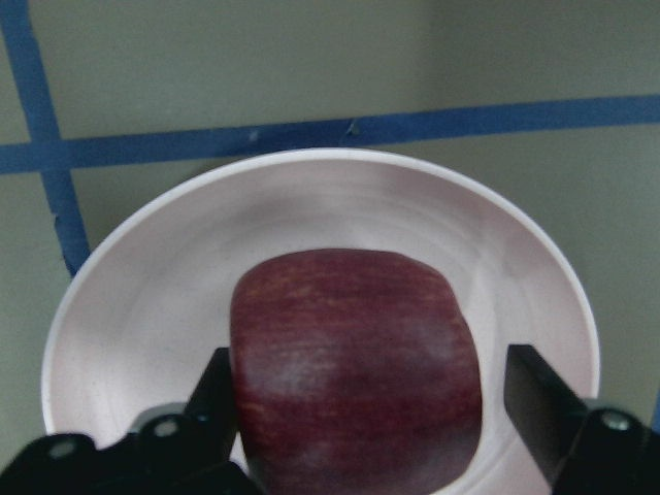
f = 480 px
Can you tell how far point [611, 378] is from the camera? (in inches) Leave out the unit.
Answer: 8.4
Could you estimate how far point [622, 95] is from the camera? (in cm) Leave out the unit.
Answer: 16.8
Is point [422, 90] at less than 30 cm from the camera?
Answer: yes
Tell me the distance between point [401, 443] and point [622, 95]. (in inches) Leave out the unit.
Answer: 5.5
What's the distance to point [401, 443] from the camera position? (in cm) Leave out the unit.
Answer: 11.6
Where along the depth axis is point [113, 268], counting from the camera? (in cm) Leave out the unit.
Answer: 15.4
